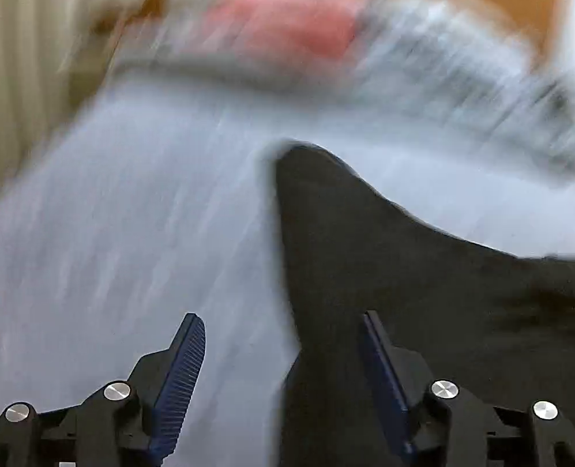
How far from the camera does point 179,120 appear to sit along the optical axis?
720 mm

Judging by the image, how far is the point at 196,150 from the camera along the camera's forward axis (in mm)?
628

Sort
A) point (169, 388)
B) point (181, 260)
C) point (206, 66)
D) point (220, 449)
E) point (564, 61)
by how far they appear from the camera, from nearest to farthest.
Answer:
point (169, 388) < point (220, 449) < point (181, 260) < point (206, 66) < point (564, 61)

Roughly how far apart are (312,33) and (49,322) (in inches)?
39.09

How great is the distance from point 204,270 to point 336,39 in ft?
2.915

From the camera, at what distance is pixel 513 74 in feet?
3.982

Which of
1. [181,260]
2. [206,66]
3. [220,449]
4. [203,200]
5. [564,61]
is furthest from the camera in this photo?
[564,61]

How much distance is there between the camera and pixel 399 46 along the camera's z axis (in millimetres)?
1134

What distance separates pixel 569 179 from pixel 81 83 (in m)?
2.098

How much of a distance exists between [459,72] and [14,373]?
1481 mm

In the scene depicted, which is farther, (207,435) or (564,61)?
(564,61)

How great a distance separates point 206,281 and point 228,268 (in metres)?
0.033

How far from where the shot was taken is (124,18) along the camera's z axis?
144.7cm

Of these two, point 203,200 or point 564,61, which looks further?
point 564,61

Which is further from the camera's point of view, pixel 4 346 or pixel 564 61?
pixel 564 61

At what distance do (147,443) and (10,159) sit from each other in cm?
151.7

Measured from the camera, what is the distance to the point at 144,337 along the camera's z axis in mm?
320

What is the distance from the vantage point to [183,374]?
97 mm

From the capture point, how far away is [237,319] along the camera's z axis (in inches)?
14.18

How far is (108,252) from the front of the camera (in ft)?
1.300

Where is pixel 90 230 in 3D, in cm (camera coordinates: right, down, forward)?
(-25.8, -0.4, 41.9)

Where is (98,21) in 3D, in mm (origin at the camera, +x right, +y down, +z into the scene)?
(-999, -1130, 1464)

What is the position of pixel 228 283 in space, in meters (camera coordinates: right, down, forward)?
(-0.067, 0.056, 0.397)
